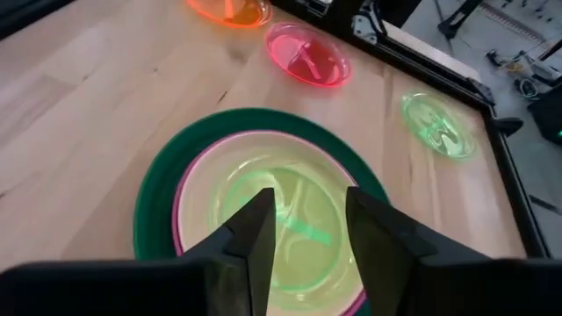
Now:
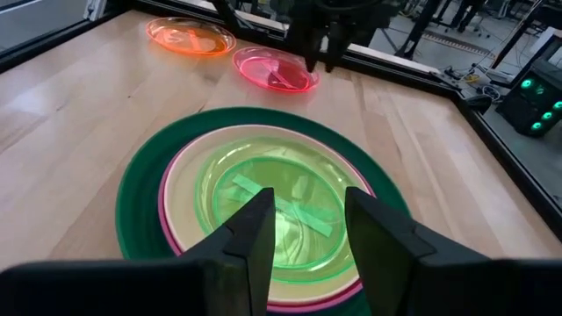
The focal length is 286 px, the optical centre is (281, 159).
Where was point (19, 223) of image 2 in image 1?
[48, 203]
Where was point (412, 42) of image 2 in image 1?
[462, 14]
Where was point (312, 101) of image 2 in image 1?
[337, 99]
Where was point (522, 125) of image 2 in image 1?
[549, 128]
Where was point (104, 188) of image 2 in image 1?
[124, 175]
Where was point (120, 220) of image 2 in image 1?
[138, 227]
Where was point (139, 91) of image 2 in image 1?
[165, 64]
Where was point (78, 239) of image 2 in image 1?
[98, 227]
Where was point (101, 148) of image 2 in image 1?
[124, 130]
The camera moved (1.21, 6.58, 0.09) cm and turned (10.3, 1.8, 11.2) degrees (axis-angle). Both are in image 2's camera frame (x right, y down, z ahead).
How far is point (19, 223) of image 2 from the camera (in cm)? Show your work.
Same point in image 1: (48, 203)
Lens distortion: small
Corrected for the turn = (48, 203) rotated by (-10.3, -1.8, -11.2) degrees = (37, 310)
Parallax in y = 310 - 223 = 87 px
Pixels from centre = 310 - 159 = 151 px
Depth = (focal length * move down - pixels from centre * move ahead) / parallax = (286 * 6.58 - 151 * 0.09) / 87 = (1881.88 - 13.59) / 87 = 1868.29 / 87 = 21.5 cm
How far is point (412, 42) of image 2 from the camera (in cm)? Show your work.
Same point in image 1: (462, 14)
Lens distortion: small
Corrected for the turn = (462, 14) rotated by (-10.3, -1.8, -11.2) degrees = (413, 48)
Parallax in y = 48 - 42 = 6 px, too small to triangulate
Estimated depth ≈ 360.3 cm
